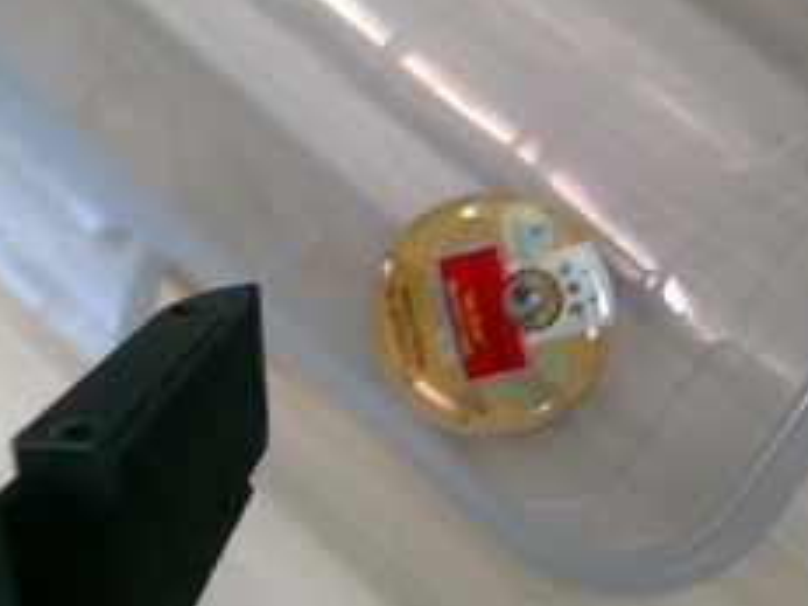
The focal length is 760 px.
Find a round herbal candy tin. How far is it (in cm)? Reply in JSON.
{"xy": [494, 281], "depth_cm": 21.9}
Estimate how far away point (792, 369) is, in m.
0.24
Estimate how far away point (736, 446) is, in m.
0.24
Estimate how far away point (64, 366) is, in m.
0.24
